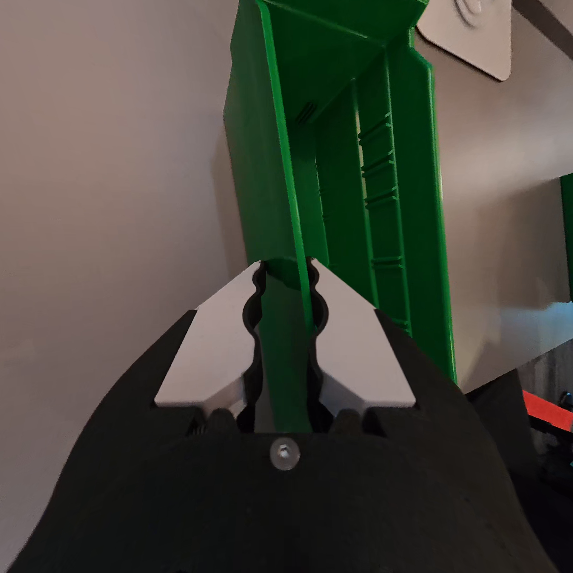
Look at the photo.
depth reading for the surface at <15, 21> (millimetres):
133
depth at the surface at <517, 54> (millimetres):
381
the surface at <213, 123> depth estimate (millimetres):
181
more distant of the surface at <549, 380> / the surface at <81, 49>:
surface at <549, 380>
